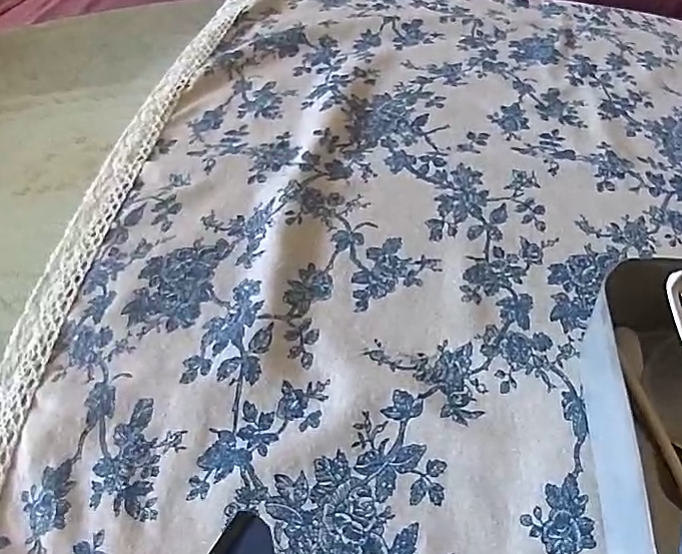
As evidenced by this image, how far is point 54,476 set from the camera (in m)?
0.263

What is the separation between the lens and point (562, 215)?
36.1 cm

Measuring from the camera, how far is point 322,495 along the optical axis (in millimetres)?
249

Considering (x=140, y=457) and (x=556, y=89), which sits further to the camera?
(x=556, y=89)

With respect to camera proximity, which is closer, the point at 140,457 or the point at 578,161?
the point at 140,457

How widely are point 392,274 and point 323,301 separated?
0.040 m

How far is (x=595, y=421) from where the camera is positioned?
245 millimetres

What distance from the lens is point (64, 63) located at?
0.592 m

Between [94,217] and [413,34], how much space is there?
1.104ft

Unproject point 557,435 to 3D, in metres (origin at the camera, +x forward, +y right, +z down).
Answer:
(0.257, 0.096, 0.071)

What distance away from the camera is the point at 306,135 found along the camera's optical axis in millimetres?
425

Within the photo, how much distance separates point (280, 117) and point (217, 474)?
286 mm

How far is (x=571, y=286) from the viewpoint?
321mm

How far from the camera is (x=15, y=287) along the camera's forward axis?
357 mm

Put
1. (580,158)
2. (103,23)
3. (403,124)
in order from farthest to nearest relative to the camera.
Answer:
(103,23)
(403,124)
(580,158)

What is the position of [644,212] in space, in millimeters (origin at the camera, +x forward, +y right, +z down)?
(362, 193, -46)

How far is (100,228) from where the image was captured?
0.384m

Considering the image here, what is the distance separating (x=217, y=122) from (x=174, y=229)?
0.124 meters

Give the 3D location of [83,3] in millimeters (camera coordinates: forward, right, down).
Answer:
(1071, -535, -545)

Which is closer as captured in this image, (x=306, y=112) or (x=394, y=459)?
(x=394, y=459)

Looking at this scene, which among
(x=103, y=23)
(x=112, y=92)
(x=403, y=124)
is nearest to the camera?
(x=403, y=124)

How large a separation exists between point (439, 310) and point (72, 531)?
0.212 meters

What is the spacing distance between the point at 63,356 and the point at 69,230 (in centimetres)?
10.5
